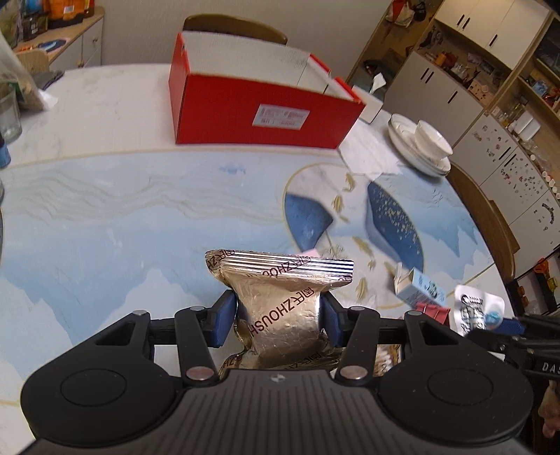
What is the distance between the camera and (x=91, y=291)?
19.1 centimetres

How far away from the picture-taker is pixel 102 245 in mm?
218

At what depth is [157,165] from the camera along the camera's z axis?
0.974ft

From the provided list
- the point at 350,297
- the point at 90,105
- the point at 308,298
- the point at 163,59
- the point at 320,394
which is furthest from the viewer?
the point at 163,59

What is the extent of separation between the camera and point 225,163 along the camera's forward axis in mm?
338

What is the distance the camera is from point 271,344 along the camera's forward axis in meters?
0.132

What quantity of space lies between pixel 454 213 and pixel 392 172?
204mm

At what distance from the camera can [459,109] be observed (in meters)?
1.655

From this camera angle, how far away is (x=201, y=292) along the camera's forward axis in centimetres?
23.4

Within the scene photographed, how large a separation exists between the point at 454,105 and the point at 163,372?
8.350 feet

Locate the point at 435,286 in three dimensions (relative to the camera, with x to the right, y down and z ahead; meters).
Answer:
(0.216, 0.071, 0.304)

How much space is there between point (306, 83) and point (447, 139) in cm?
202.6

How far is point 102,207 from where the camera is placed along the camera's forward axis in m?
0.239

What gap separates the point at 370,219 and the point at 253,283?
0.284 meters

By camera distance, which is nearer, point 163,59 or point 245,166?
point 245,166

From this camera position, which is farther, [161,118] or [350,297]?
[161,118]

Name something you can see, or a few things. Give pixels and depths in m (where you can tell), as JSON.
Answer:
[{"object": "pink binder clip", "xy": [432, 312]}, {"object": "open red box", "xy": [259, 112], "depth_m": 0.326}, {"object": "gold foil snack packet", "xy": [280, 298], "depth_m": 0.143}]

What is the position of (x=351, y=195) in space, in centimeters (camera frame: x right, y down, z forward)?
(11.7, -5.9, 39.5)
